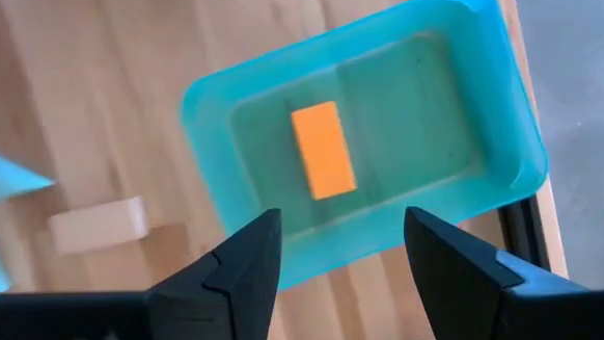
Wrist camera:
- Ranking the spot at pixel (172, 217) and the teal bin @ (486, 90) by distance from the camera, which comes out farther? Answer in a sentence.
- Out of the spot at pixel (172, 217) and the teal bin @ (486, 90), the one further from the camera is the spot at pixel (172, 217).
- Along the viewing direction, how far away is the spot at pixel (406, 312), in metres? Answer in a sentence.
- The spot at pixel (406, 312) lies at roughly 0.265 metres from the camera.
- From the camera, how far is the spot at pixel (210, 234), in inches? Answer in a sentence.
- Measured from the camera, the spot at pixel (210, 234) is 10.3 inches away.
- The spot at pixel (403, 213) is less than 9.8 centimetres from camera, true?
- No.
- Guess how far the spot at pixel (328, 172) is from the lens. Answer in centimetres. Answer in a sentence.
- Relative to the camera, the spot at pixel (328, 172) sits at a depth of 22.2 centimetres.
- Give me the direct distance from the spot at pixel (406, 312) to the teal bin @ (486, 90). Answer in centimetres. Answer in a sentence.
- The straight-line distance between the spot at pixel (406, 312) and the teal bin @ (486, 90) is 17.6 centimetres.
